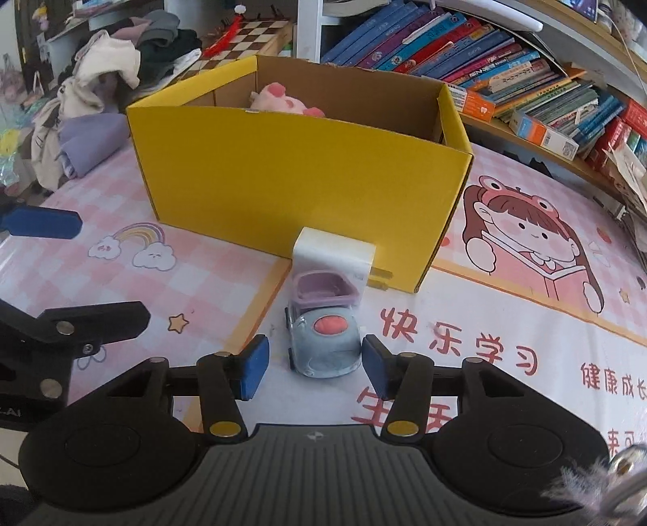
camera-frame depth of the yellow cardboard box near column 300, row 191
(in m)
approximately 0.185 m

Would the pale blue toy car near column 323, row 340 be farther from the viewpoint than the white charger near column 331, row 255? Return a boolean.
false

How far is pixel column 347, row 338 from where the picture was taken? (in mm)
approximately 138 mm

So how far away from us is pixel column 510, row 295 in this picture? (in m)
approximately 0.229 m

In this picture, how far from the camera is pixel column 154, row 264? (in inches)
approximately 9.1 in

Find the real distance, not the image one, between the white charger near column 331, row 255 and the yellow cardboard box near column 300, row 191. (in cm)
approximately 4.5 cm

